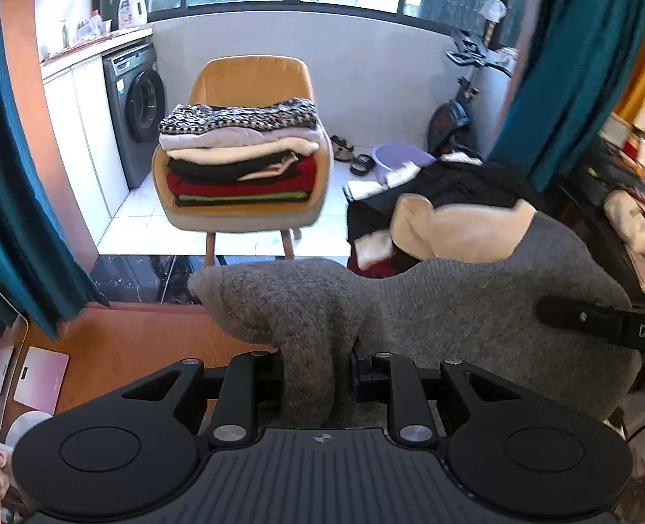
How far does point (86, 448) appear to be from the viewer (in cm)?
4.3

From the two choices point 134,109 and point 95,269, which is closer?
point 95,269

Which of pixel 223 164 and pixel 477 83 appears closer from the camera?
pixel 223 164

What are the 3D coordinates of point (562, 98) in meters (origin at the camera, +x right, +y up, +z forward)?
(0.653, 0.444, 0.587)

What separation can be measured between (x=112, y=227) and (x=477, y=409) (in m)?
1.82

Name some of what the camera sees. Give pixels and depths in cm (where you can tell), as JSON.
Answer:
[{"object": "grey knit", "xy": [470, 299]}, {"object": "chair", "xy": [252, 81], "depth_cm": 101.8}, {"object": "washer", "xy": [137, 106], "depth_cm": 152.4}]

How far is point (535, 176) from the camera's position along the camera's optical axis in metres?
0.79

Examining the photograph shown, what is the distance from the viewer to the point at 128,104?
140.9 centimetres

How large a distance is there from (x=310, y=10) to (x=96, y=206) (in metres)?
1.82

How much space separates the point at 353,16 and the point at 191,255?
5.862 feet

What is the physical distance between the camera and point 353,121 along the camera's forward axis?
215.2cm

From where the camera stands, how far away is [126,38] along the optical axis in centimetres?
121.6

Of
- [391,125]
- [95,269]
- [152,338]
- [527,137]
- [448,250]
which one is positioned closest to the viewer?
[448,250]

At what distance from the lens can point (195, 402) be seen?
0.255ft

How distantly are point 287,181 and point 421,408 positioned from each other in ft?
2.93

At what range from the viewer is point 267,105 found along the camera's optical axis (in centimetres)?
105.7

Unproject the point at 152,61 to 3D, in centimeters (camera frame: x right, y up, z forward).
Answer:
(-114.6, 135.4, 159.7)

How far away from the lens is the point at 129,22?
139.1 cm
